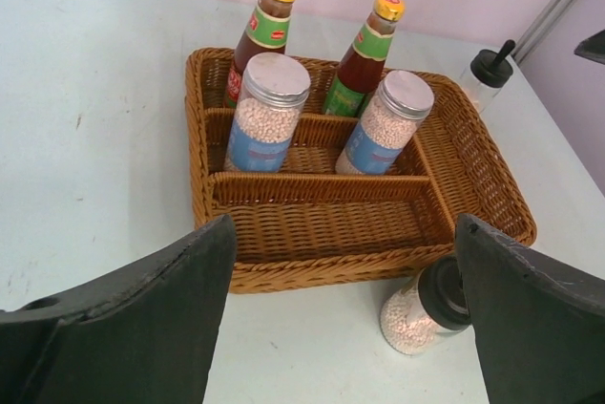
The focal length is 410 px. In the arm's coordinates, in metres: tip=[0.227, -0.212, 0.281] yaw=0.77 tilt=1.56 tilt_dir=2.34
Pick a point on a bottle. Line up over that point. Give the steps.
Bottle: pixel (264, 36)
Where the gripper would land: (232, 385)
Gap right in the picture ≈ -0.040 m, after correcting for the viewing angle (in raw pixels, the point is right of the landing spot)
Gap up in the picture ≈ 0.278 m
Picture right, in the arm's axes = (cos(yaw), sin(yaw)) = (cos(0.77), sin(0.77)) = (0.718, 0.696)
Picture up, in the arm's axes = (-sin(yaw), cos(yaw)) = (-0.696, 0.718)
Move = gap right · picture right + gap up · picture up = -0.040 · (0.718, 0.696) + 0.278 · (-0.696, 0.718) = (-0.222, 0.172) m
Target = tip + move = (0.227, -0.212) + (-0.222, 0.172) = (0.005, -0.040) m
Length of the move = √((-0.222)² + 0.172²) = 0.281 m
Lined up before moving (within 0.02 m)? 0.281 ≥ 0.02, so no
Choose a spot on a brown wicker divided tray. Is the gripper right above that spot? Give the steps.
Brown wicker divided tray: pixel (331, 227)
Where the gripper would land: (232, 385)
Gap right in the picture ≈ 0.081 m
Gap up in the picture ≈ 0.167 m
Picture right, in the arm's axes = (cos(yaw), sin(yaw)) = (cos(0.77), sin(0.77)) = (0.718, 0.696)
Picture up, in the arm's axes = (-sin(yaw), cos(yaw)) = (-0.696, 0.718)
Move = gap right · picture right + gap up · picture up = 0.081 · (0.718, 0.696) + 0.167 · (-0.696, 0.718) = (-0.058, 0.176) m
Target = tip + move = (0.227, -0.212) + (-0.058, 0.176) = (0.169, -0.036) m
Length of the move = √((-0.058)² + 0.176²) = 0.185 m
Lined up (within 0.02 m)? 0.185 ≥ 0.02, so no
